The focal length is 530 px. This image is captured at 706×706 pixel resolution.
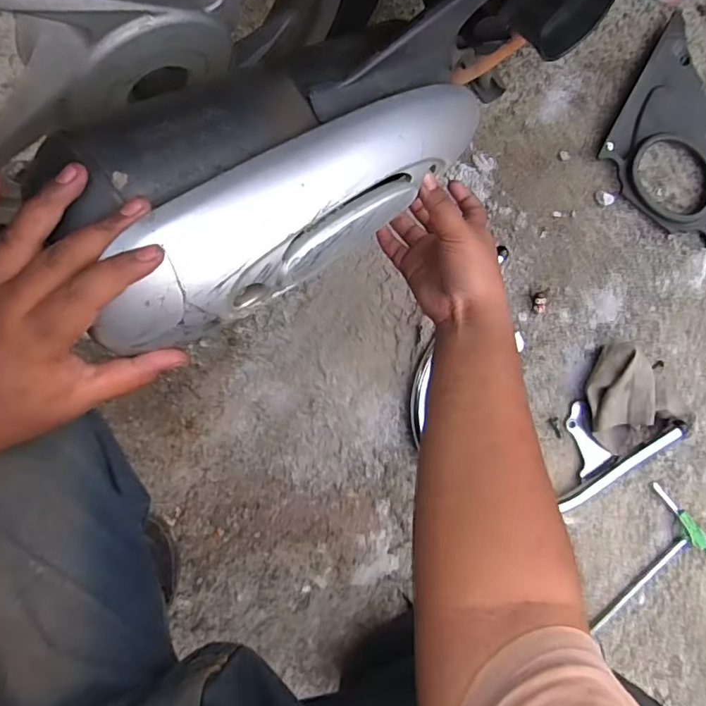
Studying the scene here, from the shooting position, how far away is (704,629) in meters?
0.765

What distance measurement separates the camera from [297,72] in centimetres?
37.9

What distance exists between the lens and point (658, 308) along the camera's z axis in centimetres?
73.4

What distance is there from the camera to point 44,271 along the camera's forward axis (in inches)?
11.20

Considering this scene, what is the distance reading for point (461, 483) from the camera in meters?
0.368

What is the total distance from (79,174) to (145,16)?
14.7cm

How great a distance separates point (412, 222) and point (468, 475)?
9.92 inches

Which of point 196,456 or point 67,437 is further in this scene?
point 196,456

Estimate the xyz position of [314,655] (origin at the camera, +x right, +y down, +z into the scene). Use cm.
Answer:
(-5.0, 40.3, 73.9)

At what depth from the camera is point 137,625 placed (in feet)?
1.266

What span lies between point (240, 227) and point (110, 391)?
0.128 metres

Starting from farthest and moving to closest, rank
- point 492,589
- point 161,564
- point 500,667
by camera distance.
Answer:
point 161,564
point 492,589
point 500,667

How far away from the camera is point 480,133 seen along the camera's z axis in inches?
28.23

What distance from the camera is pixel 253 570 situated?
73.8 centimetres

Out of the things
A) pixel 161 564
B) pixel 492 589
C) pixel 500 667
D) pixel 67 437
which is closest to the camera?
pixel 500 667

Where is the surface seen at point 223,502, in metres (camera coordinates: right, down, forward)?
(-0.173, 0.199, 0.735)

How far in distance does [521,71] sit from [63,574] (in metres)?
0.775

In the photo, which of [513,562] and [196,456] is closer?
[513,562]

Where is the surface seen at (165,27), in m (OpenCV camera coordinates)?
(-0.134, -0.233, 0.367)

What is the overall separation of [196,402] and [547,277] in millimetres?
516

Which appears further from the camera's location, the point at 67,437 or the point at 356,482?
the point at 356,482

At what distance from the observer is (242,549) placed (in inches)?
29.04

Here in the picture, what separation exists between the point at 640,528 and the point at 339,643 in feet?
1.478
